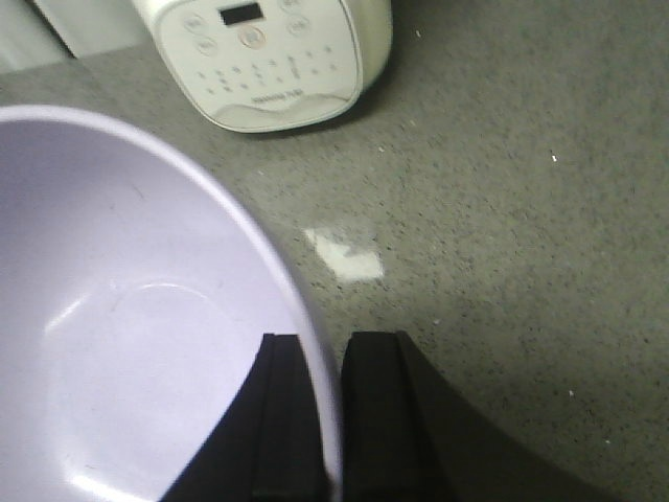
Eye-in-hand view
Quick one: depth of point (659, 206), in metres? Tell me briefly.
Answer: Close to 0.37 m.
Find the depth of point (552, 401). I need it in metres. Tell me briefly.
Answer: Somewhere near 0.32 m.
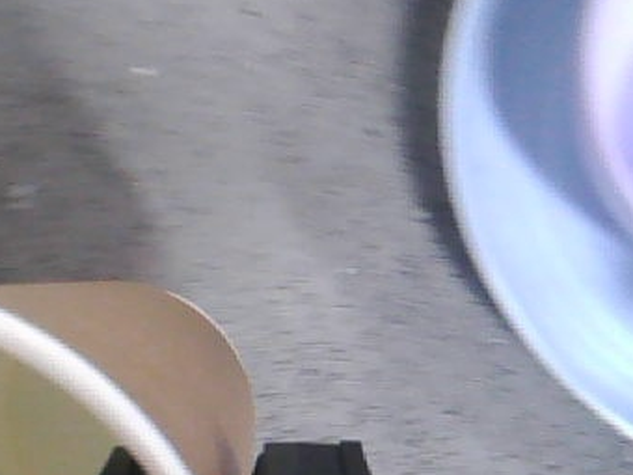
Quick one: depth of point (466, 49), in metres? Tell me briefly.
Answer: Close to 0.28 m.
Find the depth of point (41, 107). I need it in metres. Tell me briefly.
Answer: Somewhere near 0.30 m.
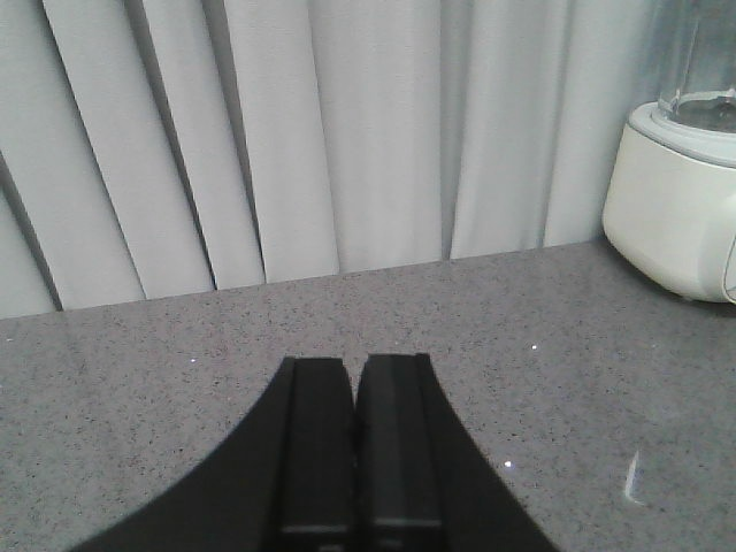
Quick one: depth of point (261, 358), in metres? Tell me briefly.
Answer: Close to 0.59 m.
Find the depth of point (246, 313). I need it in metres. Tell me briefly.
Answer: Somewhere near 0.65 m.
